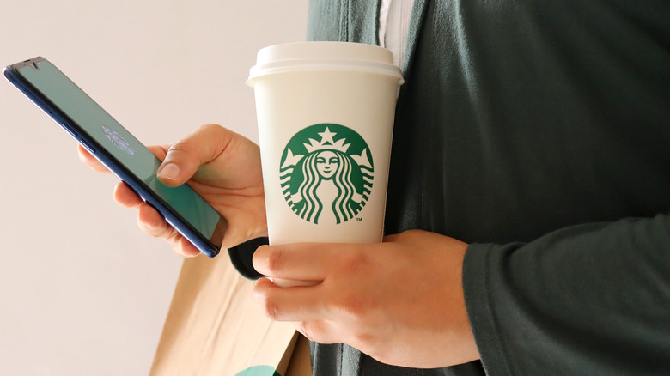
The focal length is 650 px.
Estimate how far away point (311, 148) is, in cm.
36.5
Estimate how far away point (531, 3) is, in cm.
35.0
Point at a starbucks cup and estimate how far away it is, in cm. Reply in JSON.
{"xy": [325, 140], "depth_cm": 36.4}
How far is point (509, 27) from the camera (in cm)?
35.8
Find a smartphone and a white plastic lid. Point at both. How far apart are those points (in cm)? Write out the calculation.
Smartphone: at (118, 151), depth ≈ 39.1 cm
White plastic lid: at (324, 59), depth ≈ 35.8 cm
Gap across the image ≈ 13.4 cm
Depth gap = 39.1 − 35.8 = 3.3 cm
Total distance = √(gap across the image² + depth gap²) = √(13.4² + 3.3²) = 13.8 cm
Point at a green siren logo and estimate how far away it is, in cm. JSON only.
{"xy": [326, 173], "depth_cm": 36.3}
